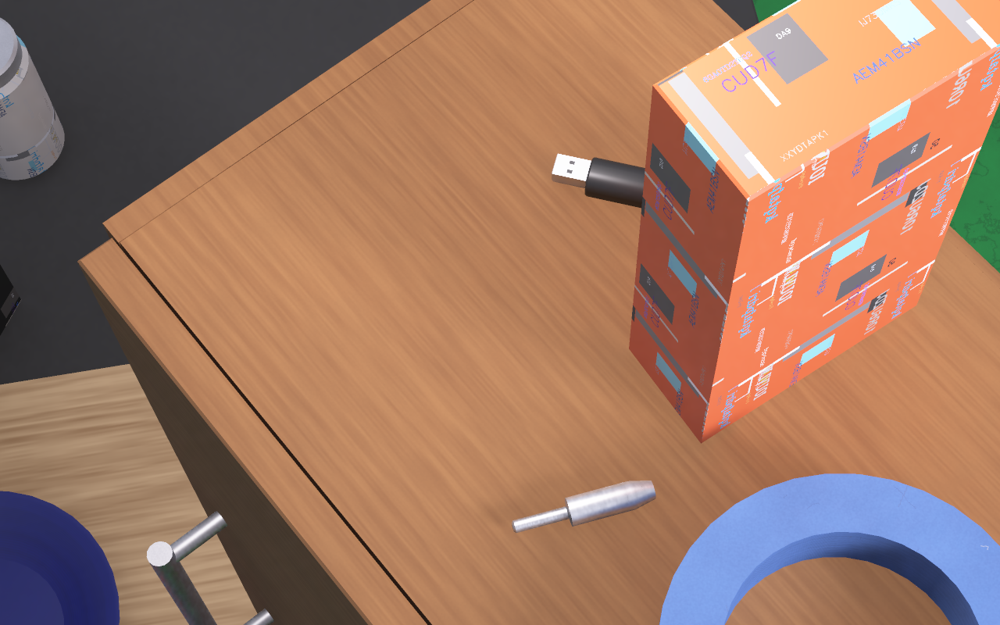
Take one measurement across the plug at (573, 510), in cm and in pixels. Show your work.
Actual size ≈ 4.5 cm
Edge pixels: (513, 527), (654, 489)
Size in the image = √((654 - 513)² + (527 - 489)²) = 146 px
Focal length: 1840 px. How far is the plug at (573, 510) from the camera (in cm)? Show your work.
Depth = focal length × actual size / size in the image = 1840 × 4.5 / 146 = 56.7 cm
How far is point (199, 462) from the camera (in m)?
0.709
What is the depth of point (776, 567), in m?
0.561
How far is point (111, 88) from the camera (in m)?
1.291
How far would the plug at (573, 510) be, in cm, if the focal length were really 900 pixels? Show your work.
Depth = focal length × actual size / size in the image = 900 × 4.5 / 146 = 27.7 cm
